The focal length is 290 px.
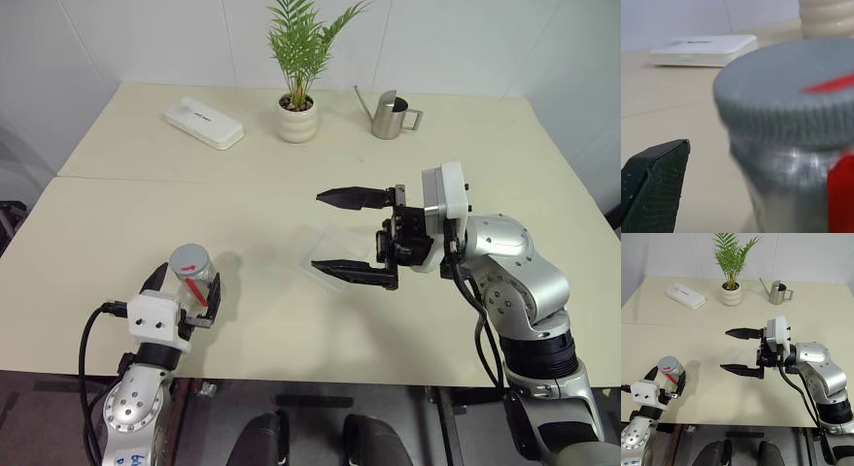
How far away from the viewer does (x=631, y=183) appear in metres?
0.069

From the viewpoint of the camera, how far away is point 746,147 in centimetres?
6.5

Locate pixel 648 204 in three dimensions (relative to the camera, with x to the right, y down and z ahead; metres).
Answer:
(-0.021, 0.021, 0.069)

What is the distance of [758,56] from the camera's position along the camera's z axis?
8.7 centimetres

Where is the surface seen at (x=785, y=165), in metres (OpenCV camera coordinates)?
(0.010, 0.010, 0.058)

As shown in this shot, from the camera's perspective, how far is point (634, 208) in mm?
64

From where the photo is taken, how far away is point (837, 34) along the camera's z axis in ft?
1.495

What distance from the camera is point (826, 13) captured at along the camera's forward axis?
44.0cm

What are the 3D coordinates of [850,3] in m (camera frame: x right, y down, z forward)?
(0.171, -0.172, 0.434)

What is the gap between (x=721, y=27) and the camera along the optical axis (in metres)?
0.688

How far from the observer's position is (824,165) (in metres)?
0.056

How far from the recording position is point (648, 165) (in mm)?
74
